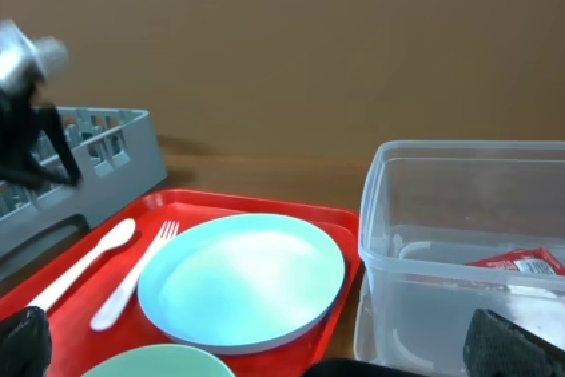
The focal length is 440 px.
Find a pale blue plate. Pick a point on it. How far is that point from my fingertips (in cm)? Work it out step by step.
Where the fingertips would meet: pixel (256, 329), depth ~ 9.5 cm
Pale blue plate: pixel (239, 286), depth ~ 39.1 cm
Forward = object depth - fingertip depth = 39.1 - 9.5 = 29.6 cm
Right of the fingertips ~ -1.6 cm
Down from the fingertips ~ 7.1 cm
Distance = sqrt(forward**2 + right**2 + down**2) = sqrt(29.6**2 + (-1.6)**2 + 7.1**2) = 30.5 cm
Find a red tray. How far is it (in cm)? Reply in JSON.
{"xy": [269, 370], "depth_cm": 30.7}
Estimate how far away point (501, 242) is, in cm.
39.3
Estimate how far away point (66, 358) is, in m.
0.34
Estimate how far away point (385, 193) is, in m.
0.38
